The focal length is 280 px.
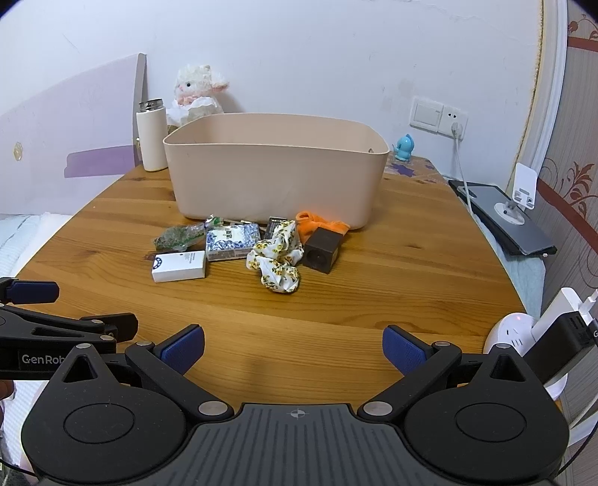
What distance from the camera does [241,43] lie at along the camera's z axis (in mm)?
562

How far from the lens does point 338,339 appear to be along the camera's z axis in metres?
0.25

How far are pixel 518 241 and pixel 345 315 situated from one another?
51.5cm

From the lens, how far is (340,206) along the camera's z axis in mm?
341

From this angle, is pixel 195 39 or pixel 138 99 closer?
pixel 195 39

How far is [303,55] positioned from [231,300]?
65.1cm

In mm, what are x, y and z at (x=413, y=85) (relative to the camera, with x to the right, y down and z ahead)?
(305, -469, 588)

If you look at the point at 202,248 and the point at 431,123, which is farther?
the point at 431,123

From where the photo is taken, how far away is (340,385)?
21.3 cm

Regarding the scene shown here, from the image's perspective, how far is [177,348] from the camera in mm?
102

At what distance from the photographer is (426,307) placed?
282 millimetres

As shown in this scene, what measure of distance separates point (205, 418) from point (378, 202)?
0.46 m

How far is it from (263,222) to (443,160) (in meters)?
0.64

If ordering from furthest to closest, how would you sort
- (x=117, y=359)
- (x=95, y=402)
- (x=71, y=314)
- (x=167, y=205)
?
(x=167, y=205) > (x=71, y=314) > (x=117, y=359) > (x=95, y=402)

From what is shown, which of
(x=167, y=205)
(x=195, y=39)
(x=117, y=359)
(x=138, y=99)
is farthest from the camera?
(x=138, y=99)

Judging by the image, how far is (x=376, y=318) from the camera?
270mm

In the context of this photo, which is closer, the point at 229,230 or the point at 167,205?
the point at 229,230

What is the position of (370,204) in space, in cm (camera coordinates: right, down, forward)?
(9.4, -7.5, 35.4)

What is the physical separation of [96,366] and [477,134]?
2.990 feet

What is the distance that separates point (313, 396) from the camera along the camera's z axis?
20.5 centimetres

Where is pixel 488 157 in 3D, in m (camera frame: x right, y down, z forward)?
(0.581, -0.321, 0.668)

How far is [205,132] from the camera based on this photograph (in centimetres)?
44.0

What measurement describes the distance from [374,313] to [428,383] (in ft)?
0.70
